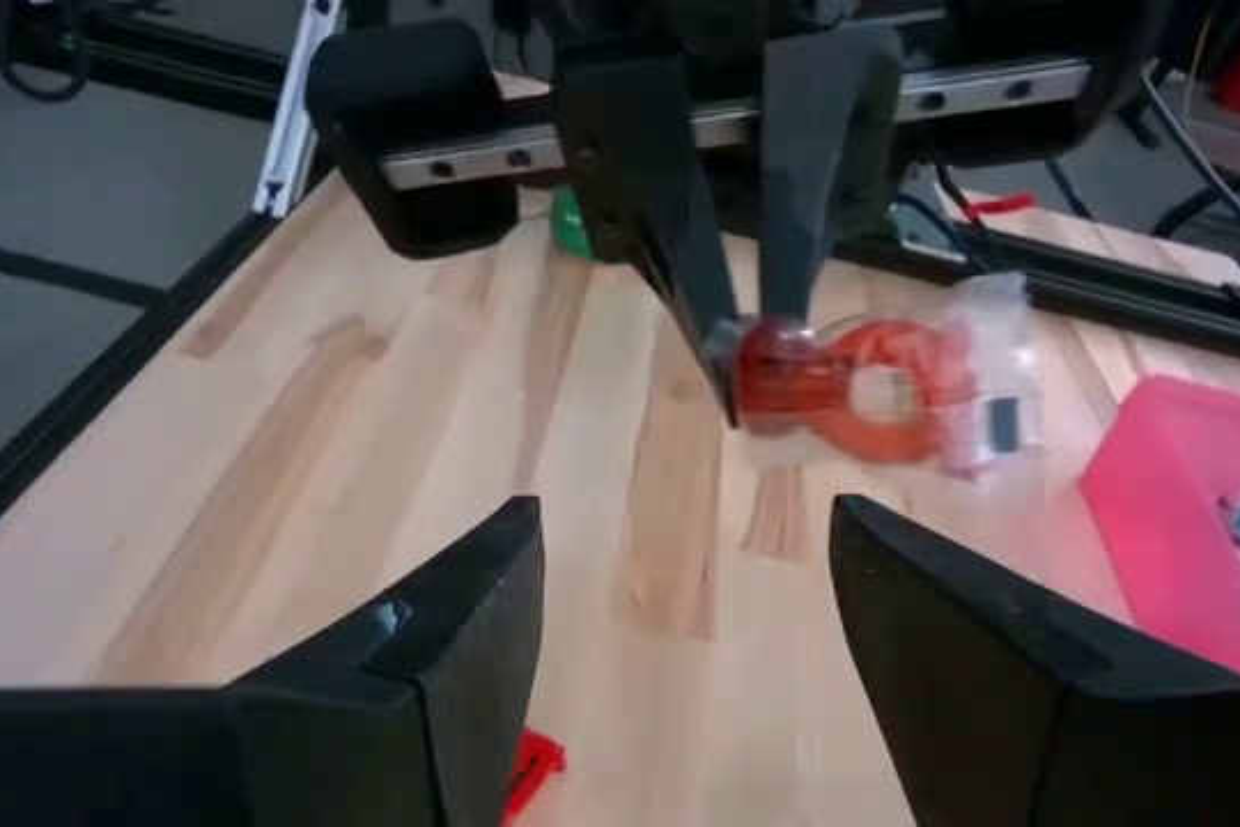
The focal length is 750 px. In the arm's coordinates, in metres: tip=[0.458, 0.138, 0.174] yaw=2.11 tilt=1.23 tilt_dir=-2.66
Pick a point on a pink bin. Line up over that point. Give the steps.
Pink bin: at (1204, 444)
Where the gripper would land: below the image
Gap right in the image ≈ 0.330 m
Gap up in the image ≈ 0.228 m
Image right, in the arm's axes = (cos(yaw), sin(yaw)) = (cos(2.11), sin(2.11)) = (-0.513, 0.858)
Image up, in the arm's axes = (-sin(yaw), cos(yaw)) = (-0.858, -0.513)
Move = gap right * image right + gap up * image up = 0.330 * (-0.513, 0.858) + 0.228 * (-0.858, -0.513) = (-0.365, 0.166) m
Goal = tip + move = (0.458, 0.138) + (-0.365, 0.166) = (0.093, 0.304) m
Distance to move = sqrt((-0.365)^2 + 0.166^2) = 0.401 m
Lined up before the move (within 0.02 m)? 0.401 >= 0.02, so no
